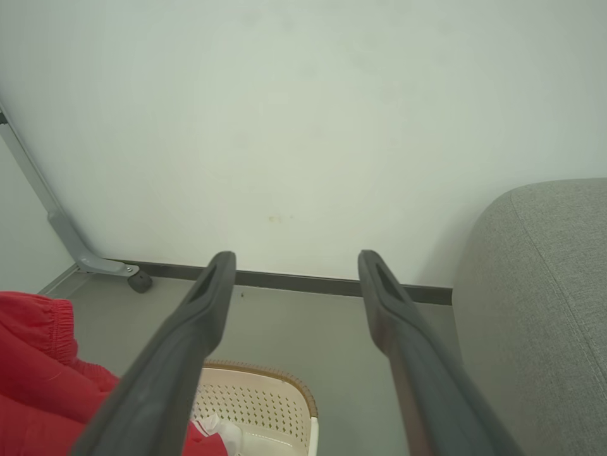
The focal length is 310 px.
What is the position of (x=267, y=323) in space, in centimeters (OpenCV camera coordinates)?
(-8.2, 21.6, 68.9)

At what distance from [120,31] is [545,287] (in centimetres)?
71.8

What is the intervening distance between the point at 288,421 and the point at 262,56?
568 mm

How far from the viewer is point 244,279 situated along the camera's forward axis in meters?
0.788

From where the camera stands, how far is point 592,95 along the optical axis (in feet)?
1.307

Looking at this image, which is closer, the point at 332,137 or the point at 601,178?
the point at 601,178

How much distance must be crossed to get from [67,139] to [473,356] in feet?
2.962

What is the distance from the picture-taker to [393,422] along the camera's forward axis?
0.474 m

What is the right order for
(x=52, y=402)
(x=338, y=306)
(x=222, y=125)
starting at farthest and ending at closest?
(x=338, y=306) > (x=222, y=125) > (x=52, y=402)

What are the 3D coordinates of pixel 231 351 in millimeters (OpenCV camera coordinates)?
(-153, 260, 639)

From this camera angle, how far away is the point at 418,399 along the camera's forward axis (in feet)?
0.197

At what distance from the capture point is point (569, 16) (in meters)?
0.367

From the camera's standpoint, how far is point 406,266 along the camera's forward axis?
0.637m

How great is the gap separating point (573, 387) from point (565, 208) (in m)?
0.217

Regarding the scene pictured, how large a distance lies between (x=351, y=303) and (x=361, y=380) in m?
0.192

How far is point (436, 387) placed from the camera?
2.37 inches

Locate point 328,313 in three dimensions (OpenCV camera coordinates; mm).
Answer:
(57, 192, 689)

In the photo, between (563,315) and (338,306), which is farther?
(338,306)

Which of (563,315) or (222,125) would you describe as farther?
(222,125)

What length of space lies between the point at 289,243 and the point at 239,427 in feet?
1.206

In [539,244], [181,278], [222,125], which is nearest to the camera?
[539,244]

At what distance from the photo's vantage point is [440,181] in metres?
0.523

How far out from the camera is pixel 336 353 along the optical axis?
59.9 cm
